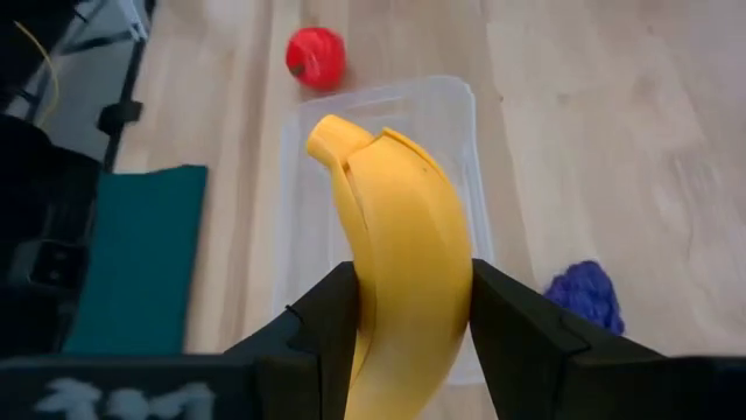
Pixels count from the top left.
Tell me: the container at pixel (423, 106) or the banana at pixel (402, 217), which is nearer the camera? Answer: The banana.
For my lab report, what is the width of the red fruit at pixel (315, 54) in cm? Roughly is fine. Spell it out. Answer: Six centimetres.
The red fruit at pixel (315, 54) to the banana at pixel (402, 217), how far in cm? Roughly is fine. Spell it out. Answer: Thirty centimetres.
